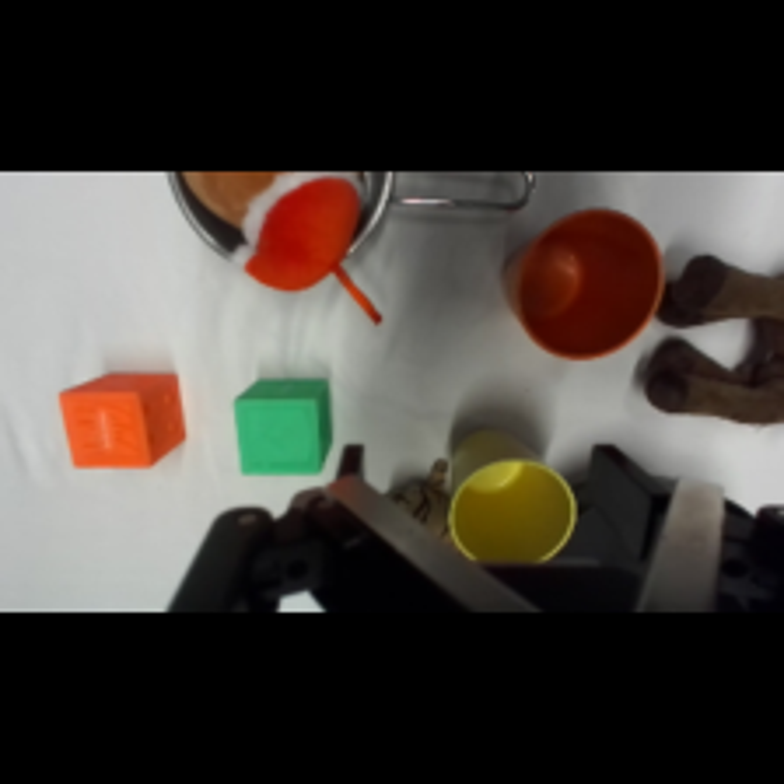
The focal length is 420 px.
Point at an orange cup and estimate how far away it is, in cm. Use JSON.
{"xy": [586, 281], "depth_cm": 30.2}
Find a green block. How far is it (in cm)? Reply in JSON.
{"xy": [281, 425], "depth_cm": 29.5}
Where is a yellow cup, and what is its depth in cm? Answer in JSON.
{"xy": [512, 516], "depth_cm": 32.4}
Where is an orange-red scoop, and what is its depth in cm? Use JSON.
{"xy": [306, 236], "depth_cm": 22.4}
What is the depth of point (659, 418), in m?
0.339
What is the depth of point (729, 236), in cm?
30.1
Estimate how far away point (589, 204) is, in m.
0.296
